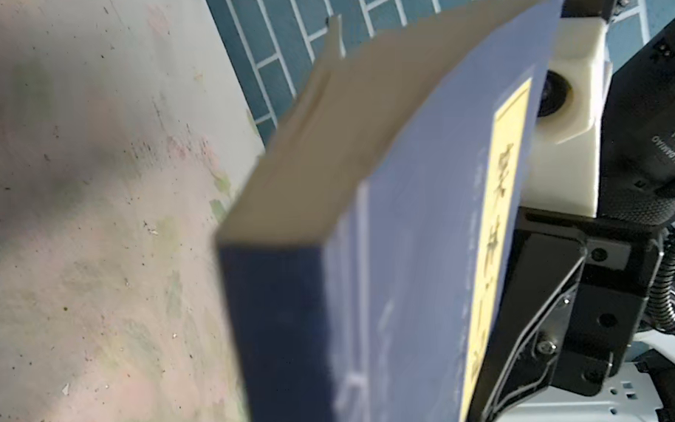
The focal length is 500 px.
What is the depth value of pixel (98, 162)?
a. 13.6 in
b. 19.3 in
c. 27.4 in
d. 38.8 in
a.
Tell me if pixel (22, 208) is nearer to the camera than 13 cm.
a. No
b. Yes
a.
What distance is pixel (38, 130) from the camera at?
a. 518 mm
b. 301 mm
b.
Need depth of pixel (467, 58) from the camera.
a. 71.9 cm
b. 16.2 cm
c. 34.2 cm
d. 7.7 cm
d.
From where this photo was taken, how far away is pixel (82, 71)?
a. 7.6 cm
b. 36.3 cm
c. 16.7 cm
b.
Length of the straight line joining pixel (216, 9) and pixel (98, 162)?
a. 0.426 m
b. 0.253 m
a.
